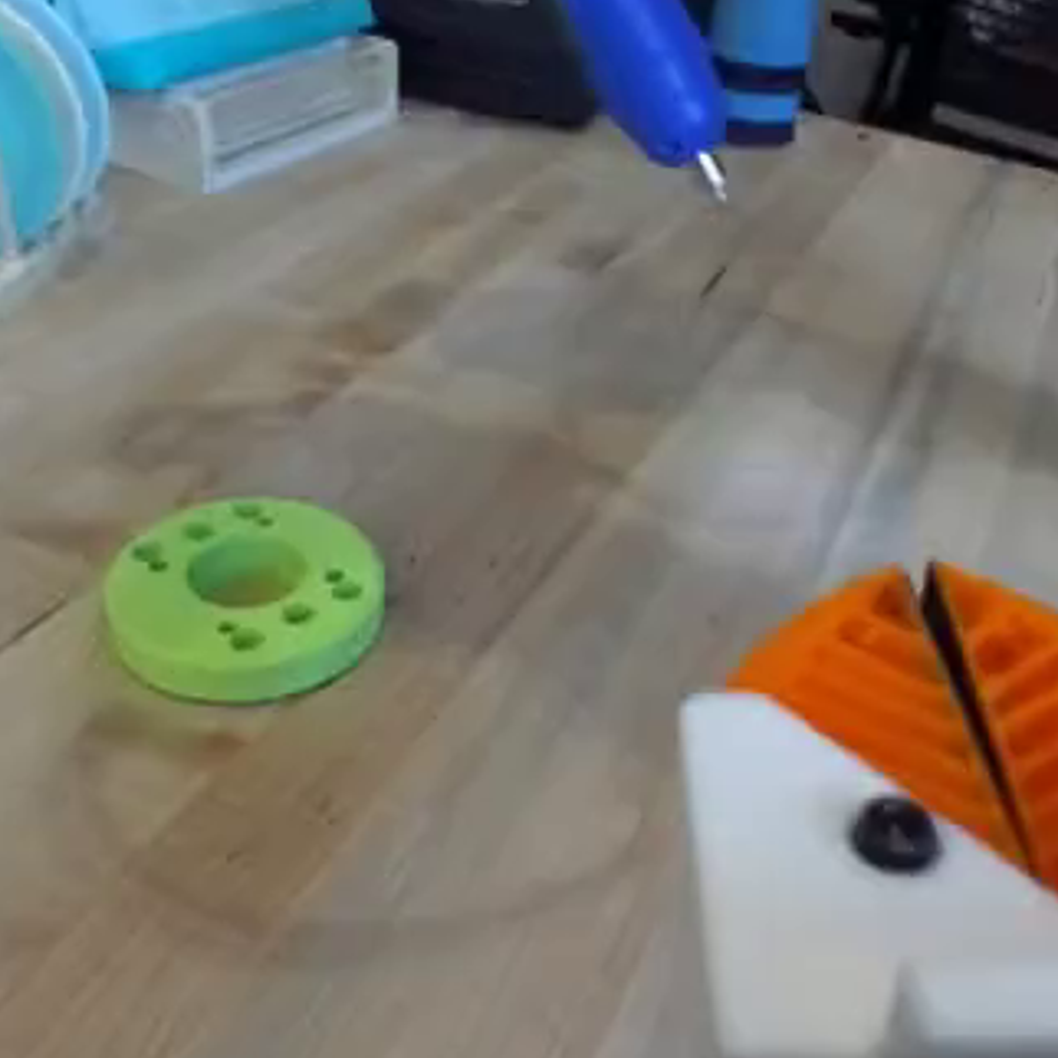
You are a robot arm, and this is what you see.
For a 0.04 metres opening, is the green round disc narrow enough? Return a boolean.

False

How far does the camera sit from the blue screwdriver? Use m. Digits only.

0.42

